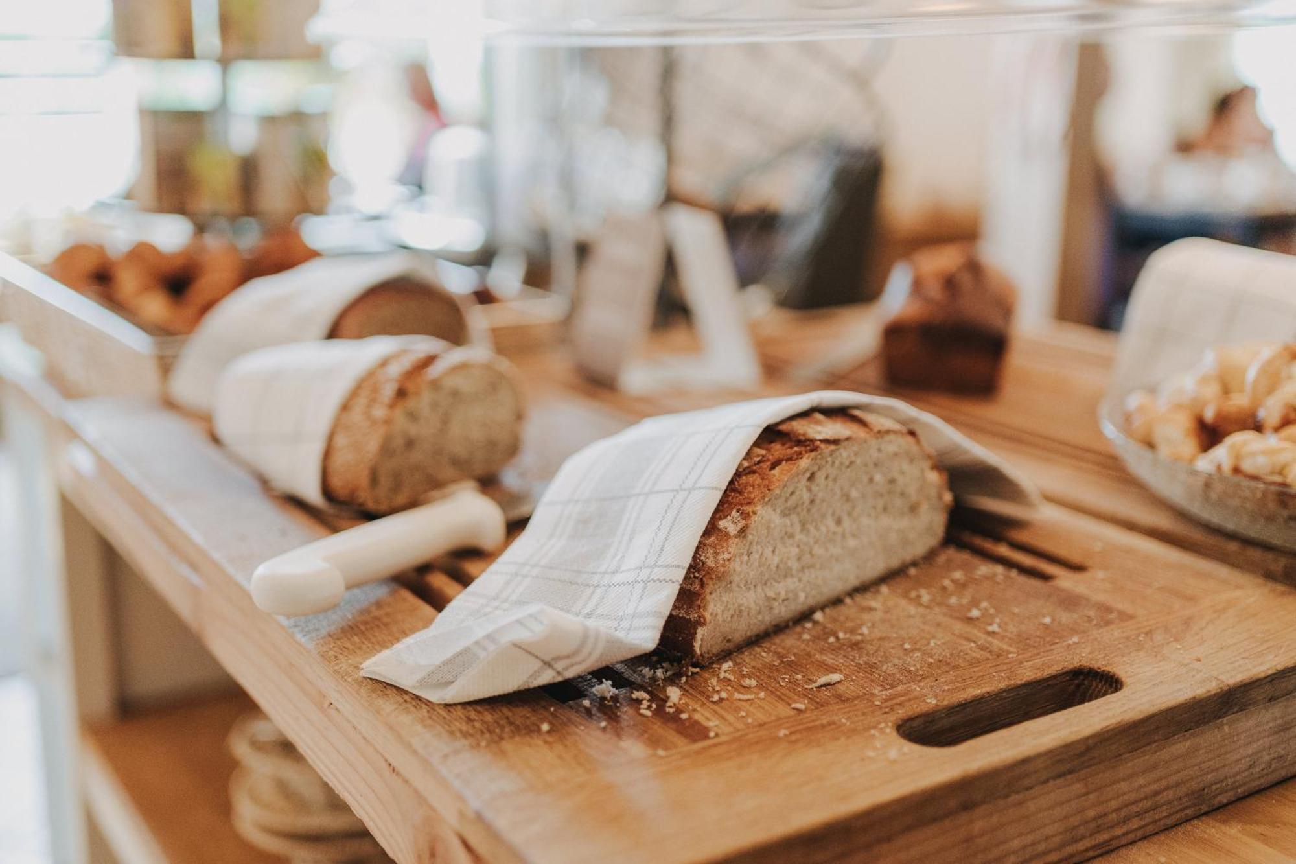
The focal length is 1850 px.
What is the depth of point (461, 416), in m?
1.140
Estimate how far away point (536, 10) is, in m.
1.116
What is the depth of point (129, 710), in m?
1.626
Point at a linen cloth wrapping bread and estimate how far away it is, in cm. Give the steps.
Position in the image: (627, 546)
Endpoints: (363, 671), (933, 417)
Size in pixels = sqrt((933 - 363)^2 + (671 - 417)^2) = 624 px
True size: about 31.2 cm
Depth = focal length * true size / size in pixels = 1850 * 31.2 / 624 = 92.5 cm
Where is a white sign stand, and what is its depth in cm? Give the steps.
Position in the image: (636, 296)
Endpoints: (624, 218), (698, 388)
Size in pixels = sqrt((698 - 624)^2 + (388 - 218)^2) = 185 px
True size: about 14.6 cm
Depth = focal length * true size / size in pixels = 1850 * 14.6 / 185 = 146.0 cm
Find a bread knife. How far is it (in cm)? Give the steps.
Position in the image: (389, 548)
Endpoints: (251, 597), (536, 493)
Size in pixels = sqrt((536 - 251)^2 + (597 - 493)^2) = 303 px
True size: about 16.1 cm
Depth = focal length * true size / size in pixels = 1850 * 16.1 / 303 = 98.3 cm
